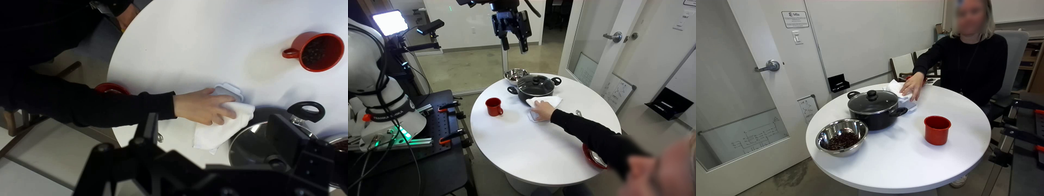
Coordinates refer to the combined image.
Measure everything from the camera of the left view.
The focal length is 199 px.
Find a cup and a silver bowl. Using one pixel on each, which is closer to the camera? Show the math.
Cup: pixel (301, 41), depth ~ 51.1 cm
Silver bowl: pixel (336, 139), depth ~ 58.1 cm
Comparison: 51.1 < 58.1
Closer: cup
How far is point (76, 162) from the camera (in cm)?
155.4
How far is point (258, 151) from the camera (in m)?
0.638
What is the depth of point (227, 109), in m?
0.511
